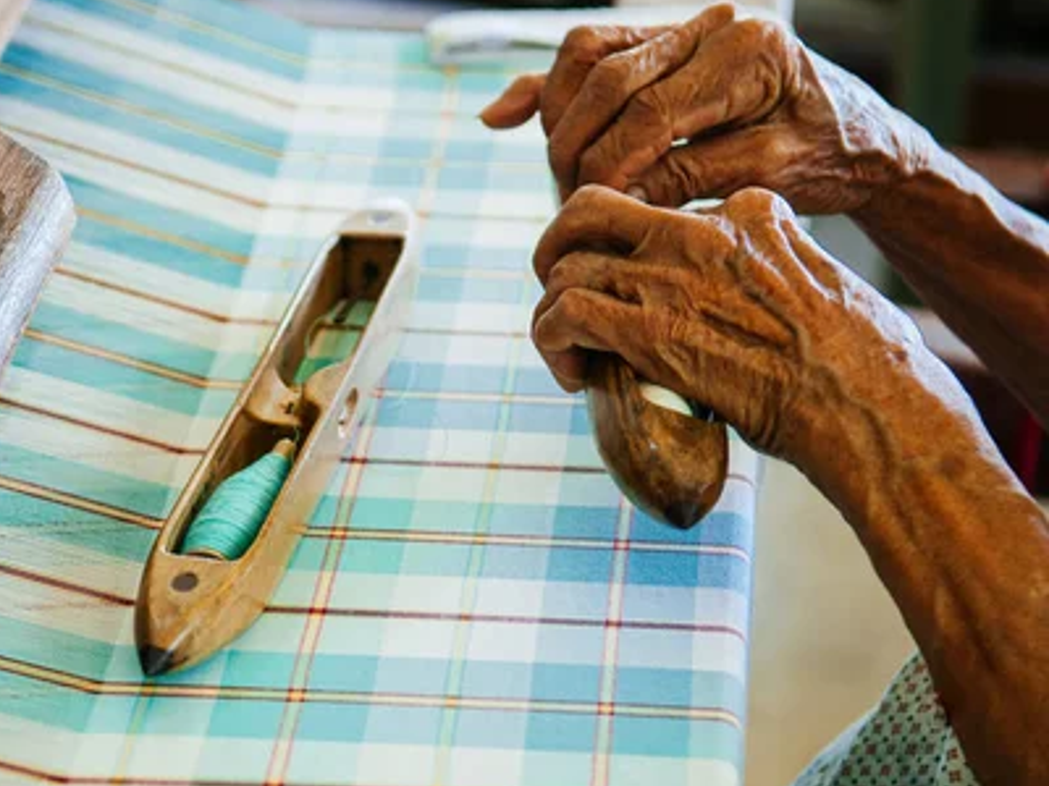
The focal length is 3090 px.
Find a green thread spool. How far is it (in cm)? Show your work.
Location: (239, 506)
Edges: (200, 554), (292, 441)
Span in pixels = sqrt((292 - 200)^2 + (554 - 441)^2) = 146 px
True span ≈ 5.7 cm
Depth = focal length * true span / span in pixels = 3090 * 5.7 / 146 = 120.6 cm
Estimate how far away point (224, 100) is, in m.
1.531
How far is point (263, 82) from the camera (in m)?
1.558
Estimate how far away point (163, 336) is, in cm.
136.7
